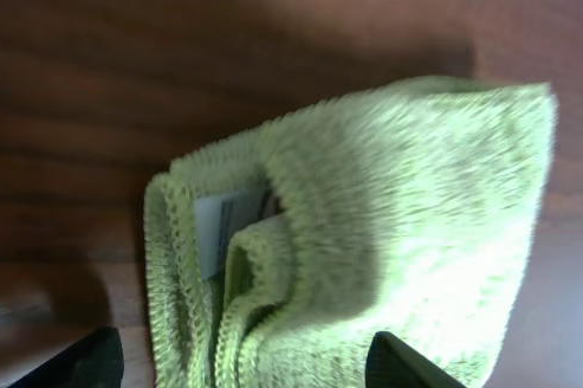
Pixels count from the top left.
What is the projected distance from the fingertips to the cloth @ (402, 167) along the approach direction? 19 mm
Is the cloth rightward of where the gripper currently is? Yes
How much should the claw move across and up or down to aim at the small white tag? Left: 2 mm; up: 32 mm
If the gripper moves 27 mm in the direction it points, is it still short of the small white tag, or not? No
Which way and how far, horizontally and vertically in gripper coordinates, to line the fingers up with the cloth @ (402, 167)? Right: 41 mm; up: 41 mm
